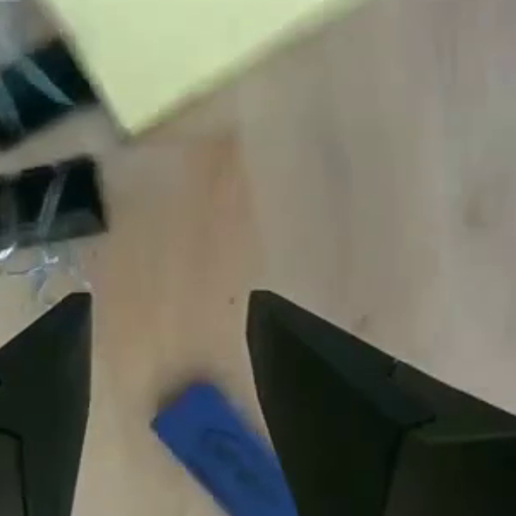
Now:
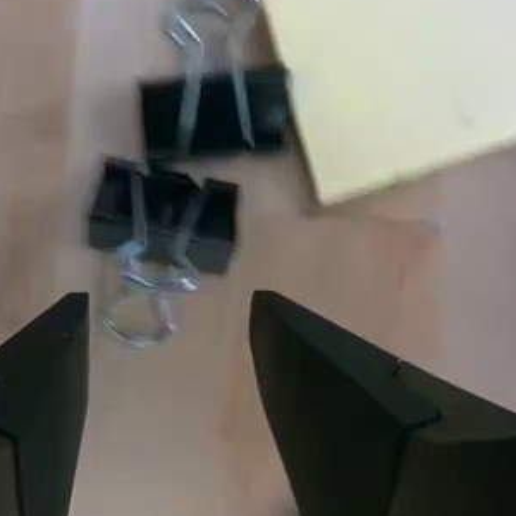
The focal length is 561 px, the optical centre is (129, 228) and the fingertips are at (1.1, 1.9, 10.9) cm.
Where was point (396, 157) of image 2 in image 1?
[181, 75]
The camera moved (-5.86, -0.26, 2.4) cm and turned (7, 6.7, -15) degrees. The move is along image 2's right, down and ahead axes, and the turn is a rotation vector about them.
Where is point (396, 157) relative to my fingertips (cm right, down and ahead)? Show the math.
Match in image 1: (181, 75)
Lens distortion: small
Without the rotation = (181, 75) rotated by (-7, -6.7, 15) degrees = (143, 156)
Disparity in x = 143 - 396 = -253 px
Pixels from centre = 143 - 129 = 14 px
Depth = (focal length * move right - pixels from centre * move ahead) / disparity = (561 * (-5.86) - 14 * 2.4) / (-253) = (-3287.46 - 33.6) / (-253) = -3321.06 / (-253) = 13.1 cm
Right of the camera = (x - centre x) * depth / focal length = (396 - 129) * 13.1 / 561 = 6.2 cm
Down from the camera = (y - centre y) * depth / focal length = (157 - 228) * 13.1 / 561 = -1.7 cm
Offset = (right, down, depth) - fingertips = (6.2, -1.7, 13.1) - (1.1, 1.9, 10.9) = (5.1, -3.6, 2.2) cm
Between the fingers? no
